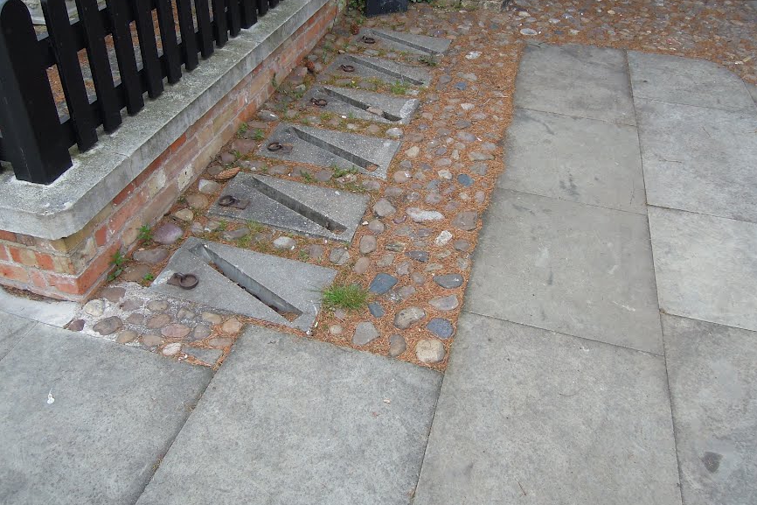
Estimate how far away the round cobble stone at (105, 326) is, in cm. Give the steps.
Opposite edges: (92, 329), (122, 322)
Real span ≈ 13.0 cm
Apparent span = √((122 − 92)² + (329 − 322)²) = 31 px
Focal length ≈ 630 px
Depth = focal length × real span ÷ apparent span = 630 × 13.0 ÷ 31 = 264.2 cm
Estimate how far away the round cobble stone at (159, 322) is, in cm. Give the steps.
Opposite edges: (147, 327), (169, 316)
Real span ≈ 10.6 cm
Apparent span = √((169 − 147)² + (327 − 316)²) = 25 px
Depth = focal length × real span ÷ apparent span = 630 × 10.6 ÷ 25 = 267.1 cm
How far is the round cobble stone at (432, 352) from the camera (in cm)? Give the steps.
Opposite edges: (415, 351), (445, 351)
Real span ≈ 12.2 cm
Apparent span = 445 − 415 = 30 px
Depth = focal length × real span ÷ apparent span = 630 × 12.2 ÷ 30 = 256.2 cm
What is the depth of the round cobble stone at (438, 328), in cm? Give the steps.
Opposite edges: (426, 328), (453, 328)
Real span ≈ 11.7 cm
Apparent span = 453 − 426 = 27 px
Depth = focal length × real span ÷ apparent span = 630 × 11.7 ÷ 27 = 273.0 cm
